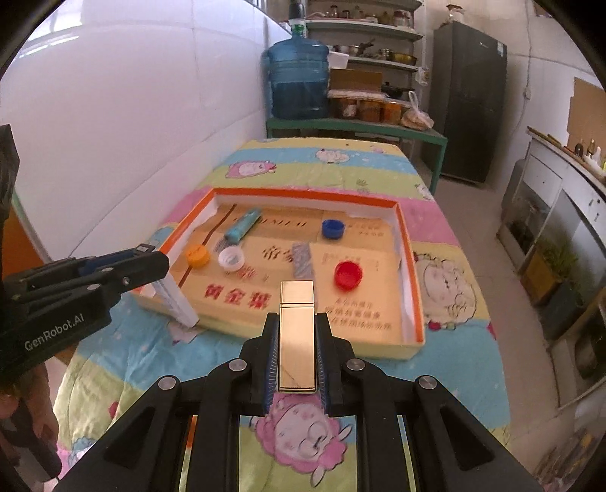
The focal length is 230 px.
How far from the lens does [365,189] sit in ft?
1.36

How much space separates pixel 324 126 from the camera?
0.87 m

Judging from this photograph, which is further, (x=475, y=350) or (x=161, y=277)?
(x=475, y=350)

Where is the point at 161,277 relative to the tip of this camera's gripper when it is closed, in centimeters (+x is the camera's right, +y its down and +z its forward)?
(-9.4, -2.4, 1.0)

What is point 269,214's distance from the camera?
1.157ft

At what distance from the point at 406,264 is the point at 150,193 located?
0.41 m

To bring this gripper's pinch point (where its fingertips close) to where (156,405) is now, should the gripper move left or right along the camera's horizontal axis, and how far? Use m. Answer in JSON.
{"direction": "left", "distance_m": 0.042}

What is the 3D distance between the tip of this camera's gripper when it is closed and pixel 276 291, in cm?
12.1

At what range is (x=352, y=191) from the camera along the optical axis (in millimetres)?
408

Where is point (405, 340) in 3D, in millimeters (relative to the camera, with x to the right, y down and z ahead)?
(102, 78, 199)

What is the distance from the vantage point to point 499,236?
1.08 m

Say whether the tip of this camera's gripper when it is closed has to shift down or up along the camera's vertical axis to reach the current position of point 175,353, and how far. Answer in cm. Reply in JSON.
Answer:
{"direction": "down", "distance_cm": 5.7}

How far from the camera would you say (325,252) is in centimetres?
28.2

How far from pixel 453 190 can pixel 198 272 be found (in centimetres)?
197.8

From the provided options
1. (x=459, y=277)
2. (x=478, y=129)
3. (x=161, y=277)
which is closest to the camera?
(x=161, y=277)

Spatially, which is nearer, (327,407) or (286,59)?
(327,407)

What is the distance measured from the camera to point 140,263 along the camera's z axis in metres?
0.12

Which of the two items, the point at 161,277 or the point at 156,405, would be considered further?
the point at 161,277

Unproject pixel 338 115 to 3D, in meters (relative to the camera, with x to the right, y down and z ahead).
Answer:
(0.180, -0.644, 0.898)

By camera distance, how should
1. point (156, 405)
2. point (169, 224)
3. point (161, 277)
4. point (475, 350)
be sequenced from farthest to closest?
point (169, 224) > point (475, 350) > point (161, 277) > point (156, 405)

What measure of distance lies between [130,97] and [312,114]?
2.646 feet

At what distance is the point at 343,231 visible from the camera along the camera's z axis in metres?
0.30

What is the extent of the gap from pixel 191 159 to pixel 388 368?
0.52 metres

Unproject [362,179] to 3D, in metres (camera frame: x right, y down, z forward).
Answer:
(0.130, -0.162, 0.445)

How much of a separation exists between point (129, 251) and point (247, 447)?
0.18 meters

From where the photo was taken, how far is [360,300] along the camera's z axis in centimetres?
23.6
